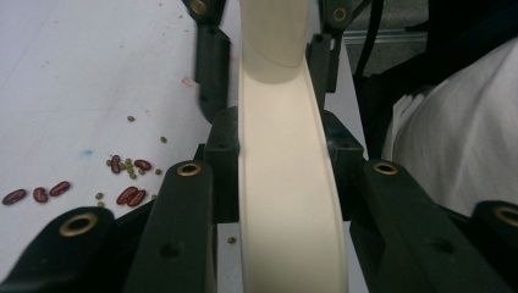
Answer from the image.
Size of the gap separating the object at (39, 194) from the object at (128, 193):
5.7 cm
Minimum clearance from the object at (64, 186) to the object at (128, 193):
4.5 cm
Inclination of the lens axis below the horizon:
60 deg
